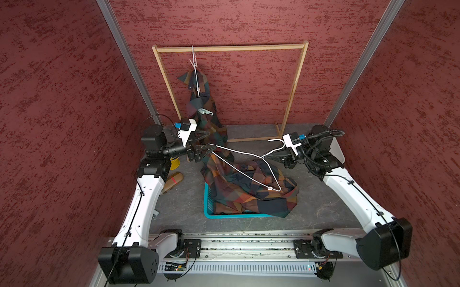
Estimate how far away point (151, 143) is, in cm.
51.0
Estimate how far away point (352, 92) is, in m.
1.004
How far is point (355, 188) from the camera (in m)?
0.485
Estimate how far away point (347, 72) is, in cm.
96.3
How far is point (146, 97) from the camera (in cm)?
105.3
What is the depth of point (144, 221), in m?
0.422
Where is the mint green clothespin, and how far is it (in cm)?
(202, 111), 70.1 cm
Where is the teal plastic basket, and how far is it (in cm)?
(209, 205), 80.9 cm
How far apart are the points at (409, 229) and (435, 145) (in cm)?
37.9
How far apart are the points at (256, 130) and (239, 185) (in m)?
0.504
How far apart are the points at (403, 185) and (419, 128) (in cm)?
23.3
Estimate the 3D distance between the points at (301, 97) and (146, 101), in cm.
95.8
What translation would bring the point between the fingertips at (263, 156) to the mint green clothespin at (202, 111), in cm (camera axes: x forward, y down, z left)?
8.3, -17.6, 23.4
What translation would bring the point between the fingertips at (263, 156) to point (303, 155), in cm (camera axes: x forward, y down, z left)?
-1.7, -0.5, -13.5
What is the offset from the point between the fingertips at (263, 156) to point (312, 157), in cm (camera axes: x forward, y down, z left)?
-3.9, 0.2, -15.5
